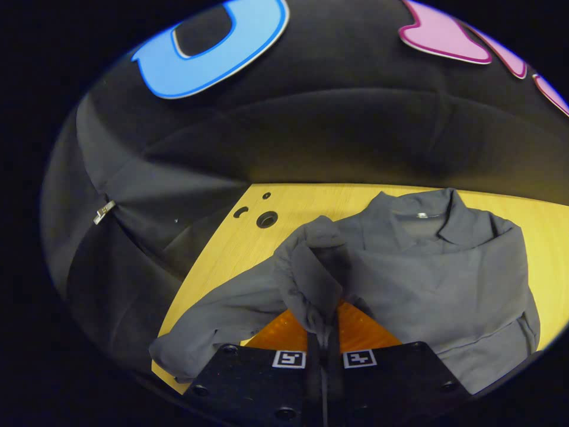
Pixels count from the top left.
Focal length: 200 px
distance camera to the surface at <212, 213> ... 26.2 inches
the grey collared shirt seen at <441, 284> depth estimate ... 7.1 inches
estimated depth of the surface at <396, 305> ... 7.6 inches
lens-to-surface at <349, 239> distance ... 12.3 inches
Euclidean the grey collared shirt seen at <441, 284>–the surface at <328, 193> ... 13.2 inches
